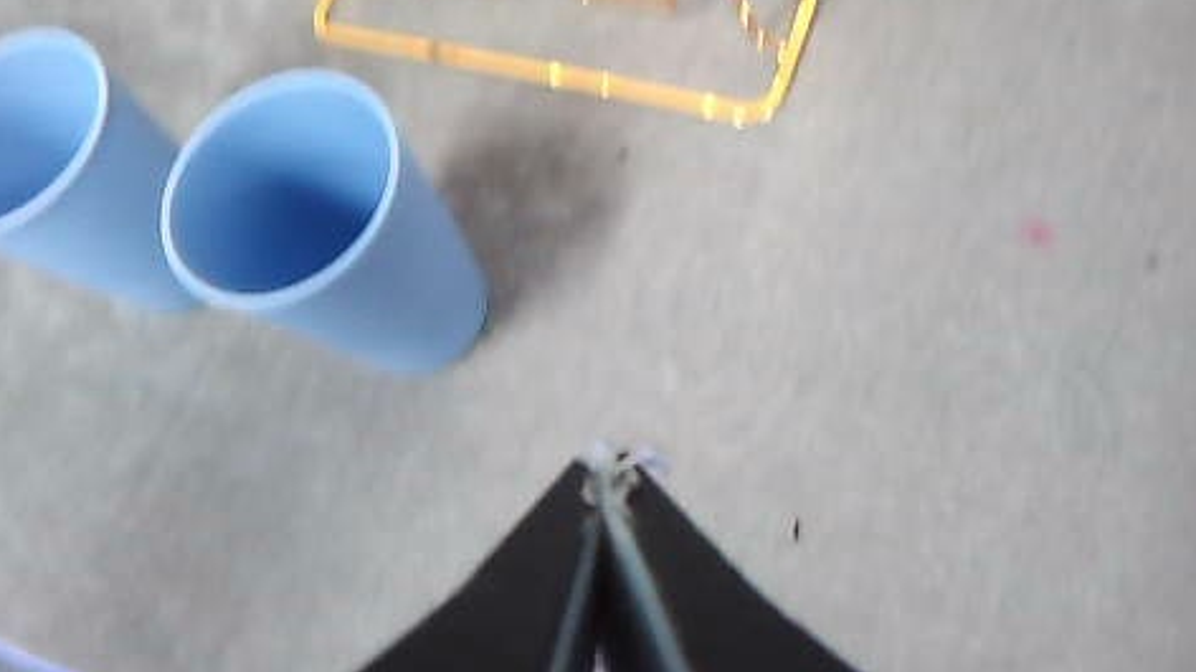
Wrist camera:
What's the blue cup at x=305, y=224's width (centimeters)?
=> 7.6 cm
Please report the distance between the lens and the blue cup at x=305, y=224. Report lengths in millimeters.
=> 427 mm
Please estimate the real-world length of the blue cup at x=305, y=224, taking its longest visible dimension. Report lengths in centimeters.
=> 10.8 cm
